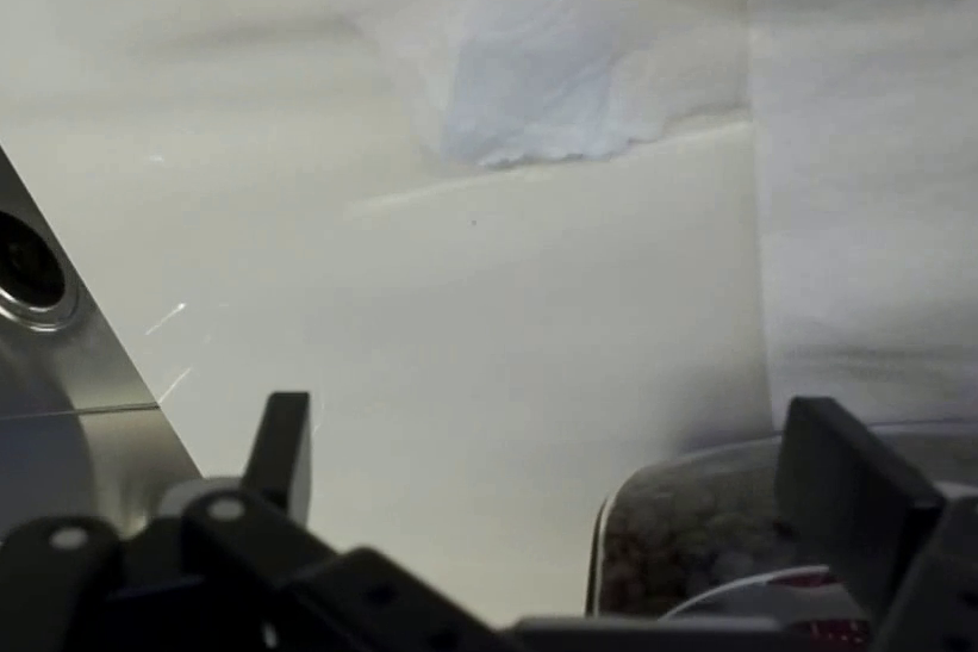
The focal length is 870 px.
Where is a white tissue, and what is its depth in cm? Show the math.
Pixel: (559, 47)
Opposite edges: (368, 36), (745, 36)
Span in pixels = 745 − 368 = 377 px
Actual span ≈ 10.3 cm
Distance = focal length × actual span ÷ span in pixels = 870 × 10.3 ÷ 377 = 23.8 cm
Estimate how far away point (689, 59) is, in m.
0.23
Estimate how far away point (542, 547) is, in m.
0.36
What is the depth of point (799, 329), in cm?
26.0
